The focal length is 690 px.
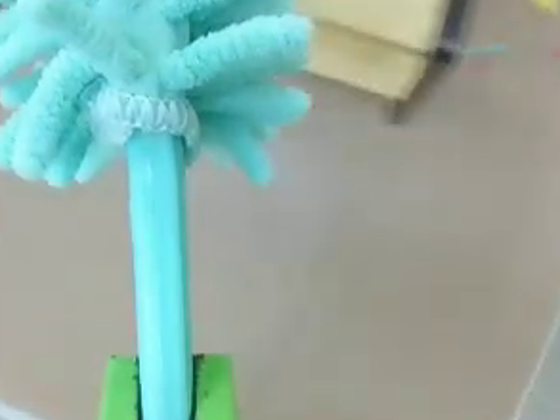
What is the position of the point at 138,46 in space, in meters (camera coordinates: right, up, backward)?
(-0.022, 0.027, -0.108)

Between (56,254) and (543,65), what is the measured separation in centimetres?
50.1

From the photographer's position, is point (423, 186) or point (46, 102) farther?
point (423, 186)

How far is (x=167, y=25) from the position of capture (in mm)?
111

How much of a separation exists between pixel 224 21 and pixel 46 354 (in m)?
0.63

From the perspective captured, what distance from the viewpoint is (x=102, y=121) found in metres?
0.11

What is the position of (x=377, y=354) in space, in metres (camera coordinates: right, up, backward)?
(0.093, -0.132, -0.632)

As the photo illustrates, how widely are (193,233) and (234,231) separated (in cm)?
3.8

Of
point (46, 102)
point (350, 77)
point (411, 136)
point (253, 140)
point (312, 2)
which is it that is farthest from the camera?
point (411, 136)

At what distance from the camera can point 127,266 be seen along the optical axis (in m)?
0.66

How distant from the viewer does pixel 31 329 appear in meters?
0.67

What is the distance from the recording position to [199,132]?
0.12m

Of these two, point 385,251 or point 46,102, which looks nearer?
point 46,102

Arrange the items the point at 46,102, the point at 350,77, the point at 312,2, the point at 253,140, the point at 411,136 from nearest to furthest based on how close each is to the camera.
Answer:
the point at 46,102 < the point at 253,140 < the point at 312,2 < the point at 350,77 < the point at 411,136

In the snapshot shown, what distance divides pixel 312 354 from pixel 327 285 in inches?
2.63

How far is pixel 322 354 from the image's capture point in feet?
2.10

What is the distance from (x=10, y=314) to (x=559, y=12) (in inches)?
24.31

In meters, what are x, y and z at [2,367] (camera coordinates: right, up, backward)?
(-0.291, -0.170, -0.681)

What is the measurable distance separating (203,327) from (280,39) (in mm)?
560

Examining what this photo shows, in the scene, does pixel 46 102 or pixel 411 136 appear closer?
pixel 46 102

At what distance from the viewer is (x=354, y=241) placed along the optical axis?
0.63m

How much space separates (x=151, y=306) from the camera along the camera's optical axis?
118 mm

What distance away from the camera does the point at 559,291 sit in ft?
1.99
